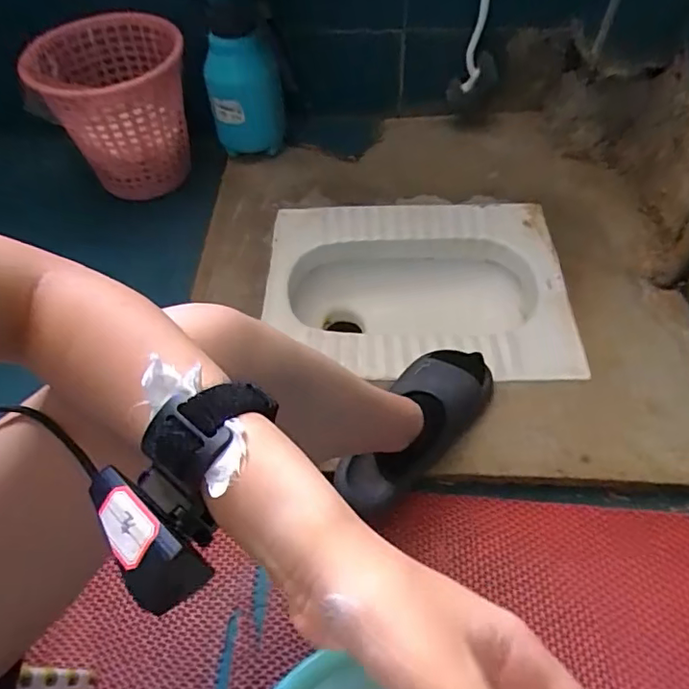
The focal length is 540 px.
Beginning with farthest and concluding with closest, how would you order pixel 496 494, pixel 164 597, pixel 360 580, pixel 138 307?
pixel 496 494, pixel 138 307, pixel 164 597, pixel 360 580

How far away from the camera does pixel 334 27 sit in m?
1.014

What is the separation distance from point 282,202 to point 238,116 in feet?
0.587

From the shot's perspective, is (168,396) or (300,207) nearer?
(168,396)

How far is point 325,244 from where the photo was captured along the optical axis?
975mm

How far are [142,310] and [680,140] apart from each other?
3.111 feet

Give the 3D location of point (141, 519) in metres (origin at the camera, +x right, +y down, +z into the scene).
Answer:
(-0.091, 0.079, 0.243)

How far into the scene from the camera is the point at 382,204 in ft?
3.384

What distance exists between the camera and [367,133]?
3.816 feet

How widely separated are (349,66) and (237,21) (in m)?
0.242

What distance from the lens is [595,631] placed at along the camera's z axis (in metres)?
0.653

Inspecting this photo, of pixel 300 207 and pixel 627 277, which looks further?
pixel 300 207

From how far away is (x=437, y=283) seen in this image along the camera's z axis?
0.983 metres

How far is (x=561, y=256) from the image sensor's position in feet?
3.109

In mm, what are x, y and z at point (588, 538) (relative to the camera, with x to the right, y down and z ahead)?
(309, 246, 693)

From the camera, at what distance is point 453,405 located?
714mm

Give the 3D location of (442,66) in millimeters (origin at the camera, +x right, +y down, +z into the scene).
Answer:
(194, -549, 1068)

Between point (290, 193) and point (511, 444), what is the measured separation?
2.069 feet

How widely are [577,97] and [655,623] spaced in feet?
2.925

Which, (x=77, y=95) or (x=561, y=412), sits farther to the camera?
(x=77, y=95)

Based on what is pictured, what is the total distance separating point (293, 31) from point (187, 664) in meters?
0.997

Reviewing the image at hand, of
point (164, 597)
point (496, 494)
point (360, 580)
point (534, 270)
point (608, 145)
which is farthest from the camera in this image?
point (608, 145)

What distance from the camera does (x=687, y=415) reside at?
2.457ft
